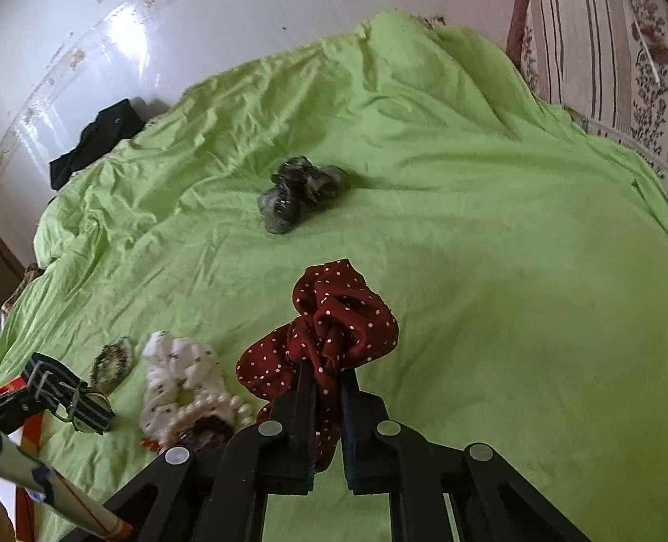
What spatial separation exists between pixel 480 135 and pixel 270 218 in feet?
0.833

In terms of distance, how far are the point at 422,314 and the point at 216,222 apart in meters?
0.312

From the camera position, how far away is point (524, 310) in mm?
169

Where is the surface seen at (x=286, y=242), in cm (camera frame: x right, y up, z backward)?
(-4.9, 3.0, -31.2)

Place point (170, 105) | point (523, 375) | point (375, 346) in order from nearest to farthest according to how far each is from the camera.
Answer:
point (375, 346) → point (523, 375) → point (170, 105)

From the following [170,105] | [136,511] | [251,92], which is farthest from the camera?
[170,105]

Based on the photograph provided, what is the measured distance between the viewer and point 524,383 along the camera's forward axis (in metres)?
0.137

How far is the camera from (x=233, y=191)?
40.1 cm

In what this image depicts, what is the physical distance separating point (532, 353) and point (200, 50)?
829 mm

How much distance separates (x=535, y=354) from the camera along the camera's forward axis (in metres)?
0.145

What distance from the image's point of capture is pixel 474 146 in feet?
0.889

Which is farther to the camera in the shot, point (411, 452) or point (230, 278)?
point (230, 278)

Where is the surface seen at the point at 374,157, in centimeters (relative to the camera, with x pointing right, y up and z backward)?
(4.7, 13.2, -32.8)

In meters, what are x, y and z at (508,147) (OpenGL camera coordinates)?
(0.182, 0.132, -0.256)

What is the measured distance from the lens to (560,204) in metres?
0.210

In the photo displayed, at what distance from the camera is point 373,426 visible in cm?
7.9

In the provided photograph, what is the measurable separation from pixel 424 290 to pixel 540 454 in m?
0.138

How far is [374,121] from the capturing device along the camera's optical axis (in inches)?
13.08

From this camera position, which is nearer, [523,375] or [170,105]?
[523,375]

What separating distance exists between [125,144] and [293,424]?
0.607 m

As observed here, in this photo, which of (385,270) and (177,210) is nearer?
(385,270)

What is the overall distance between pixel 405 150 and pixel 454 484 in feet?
1.024

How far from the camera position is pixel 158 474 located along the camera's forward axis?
0.049 meters
